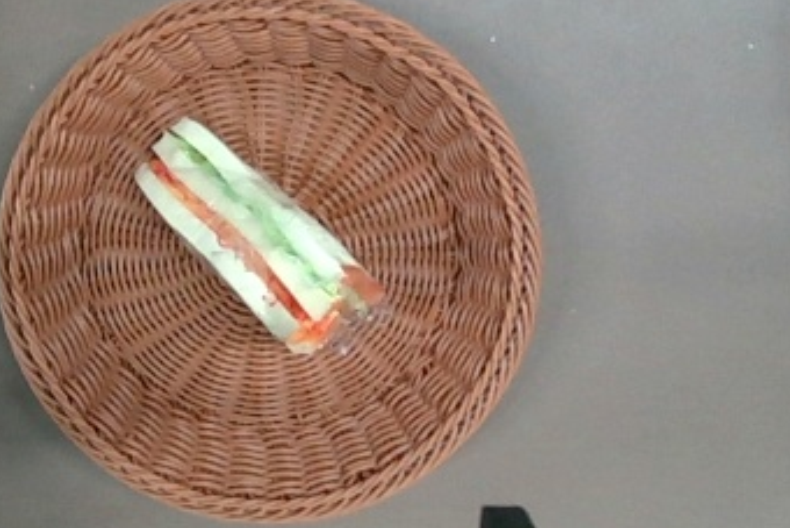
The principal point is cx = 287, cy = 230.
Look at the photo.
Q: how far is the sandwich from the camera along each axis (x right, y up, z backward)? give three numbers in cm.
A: (-1.7, -0.4, -45.8)
